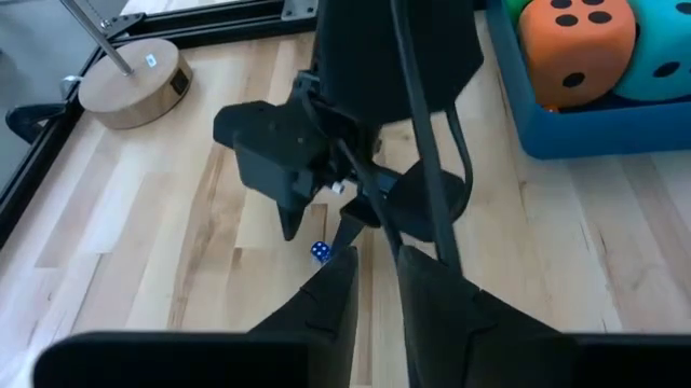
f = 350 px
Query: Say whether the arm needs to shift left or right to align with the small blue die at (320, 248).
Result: Looks like left.
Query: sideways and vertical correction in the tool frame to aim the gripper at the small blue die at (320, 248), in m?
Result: Go 0.035 m left and 0.090 m down.
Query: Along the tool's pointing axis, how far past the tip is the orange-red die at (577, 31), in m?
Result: 0.222 m along the approach axis.
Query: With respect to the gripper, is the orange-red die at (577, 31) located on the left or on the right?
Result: Confirmed: right.
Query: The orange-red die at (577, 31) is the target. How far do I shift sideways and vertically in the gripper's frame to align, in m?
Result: You'd move 0.179 m right and 0.087 m up.
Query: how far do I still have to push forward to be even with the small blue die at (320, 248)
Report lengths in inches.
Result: It's 6.8 in.
